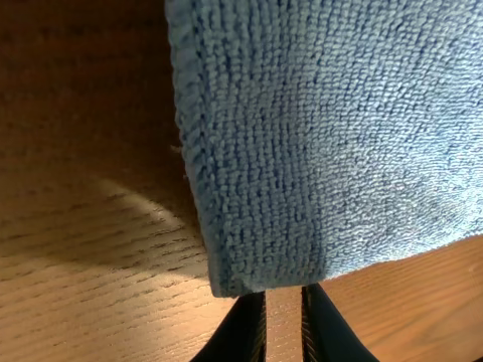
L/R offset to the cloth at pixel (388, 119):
right by 2.5 cm
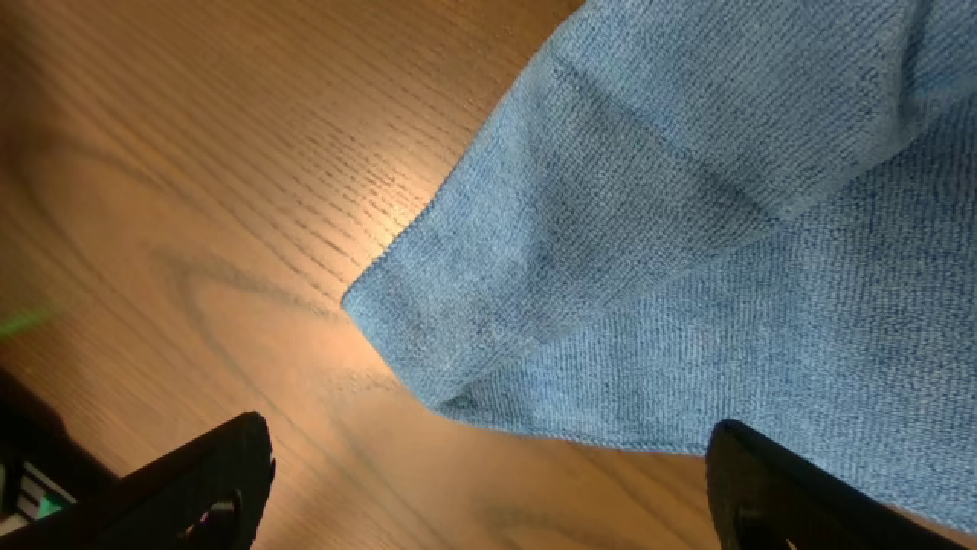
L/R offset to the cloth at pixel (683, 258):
right by 6.1 cm
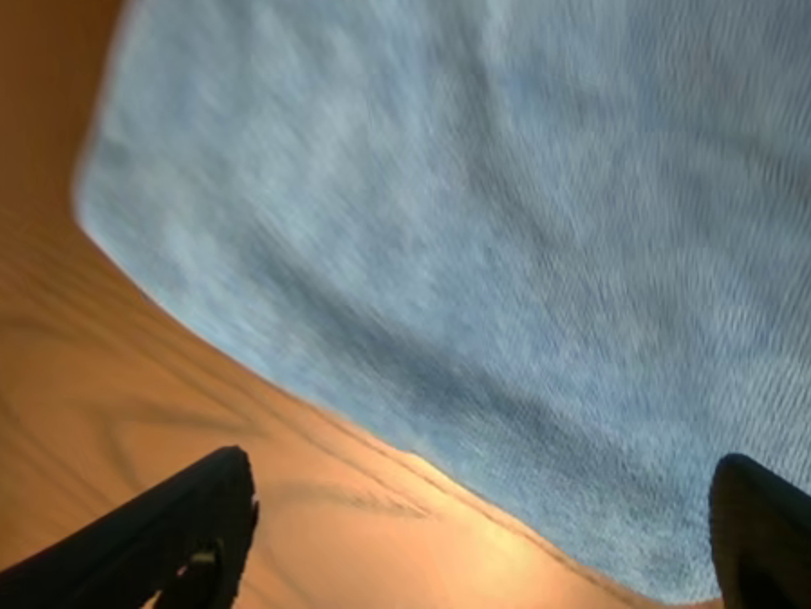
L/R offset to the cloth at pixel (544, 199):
right by 2.1 cm
